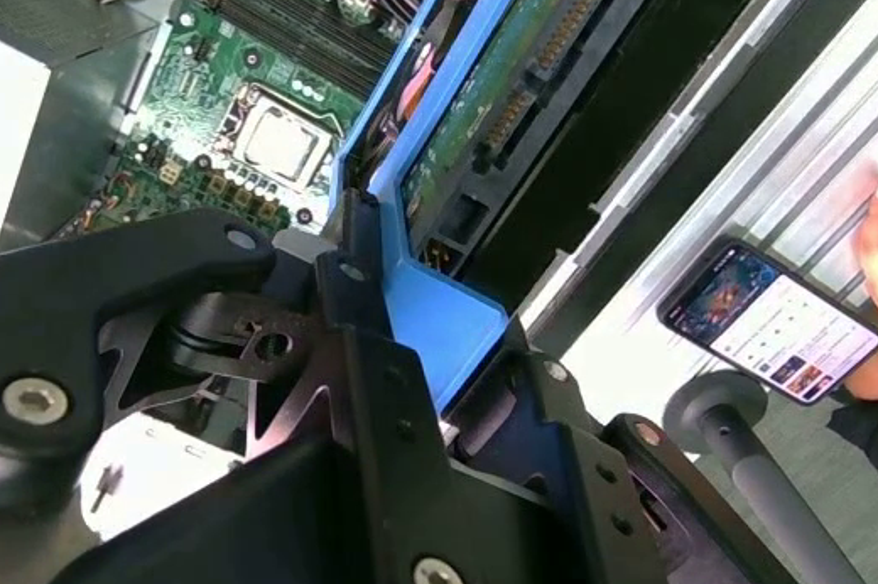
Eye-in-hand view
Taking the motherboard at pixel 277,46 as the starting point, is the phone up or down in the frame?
Down
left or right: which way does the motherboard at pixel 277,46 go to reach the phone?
Right
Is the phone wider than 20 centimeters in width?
No
